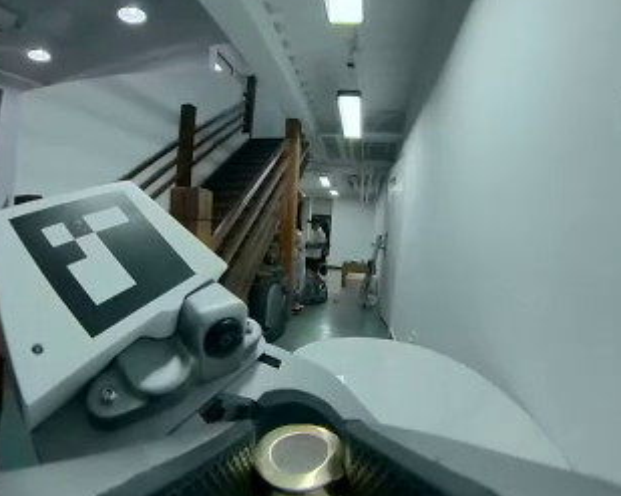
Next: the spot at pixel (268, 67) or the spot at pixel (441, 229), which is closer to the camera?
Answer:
spot at pixel (441, 229)
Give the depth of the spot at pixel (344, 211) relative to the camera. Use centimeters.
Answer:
506
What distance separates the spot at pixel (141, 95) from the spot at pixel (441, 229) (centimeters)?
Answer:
329
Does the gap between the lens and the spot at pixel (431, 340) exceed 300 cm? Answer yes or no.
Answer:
no
